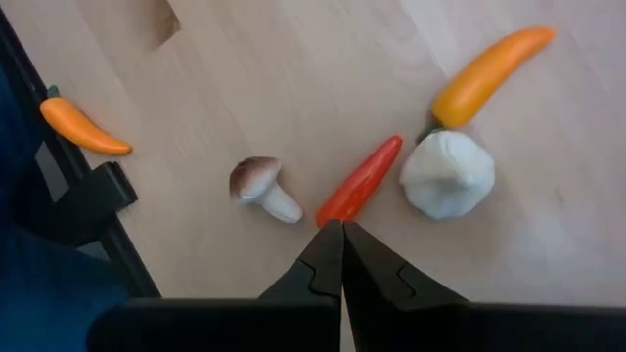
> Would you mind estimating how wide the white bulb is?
1.2 inches
